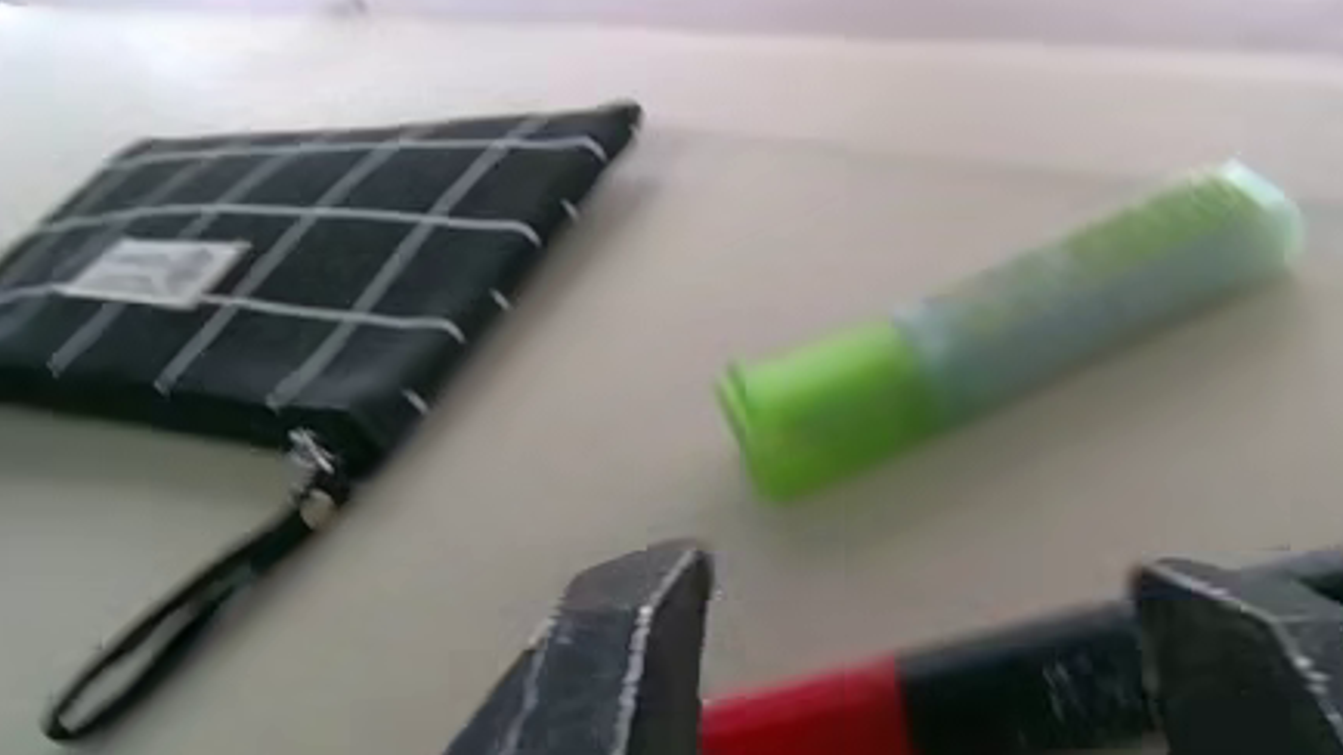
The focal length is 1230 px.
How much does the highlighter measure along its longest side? Judging from the image, the highlighter is about 10.7 centimeters long.
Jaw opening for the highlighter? The true width of the highlighter is 2.3 centimeters.
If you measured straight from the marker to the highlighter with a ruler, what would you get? As the crow flies, the marker to the highlighter is 7.1 centimeters.
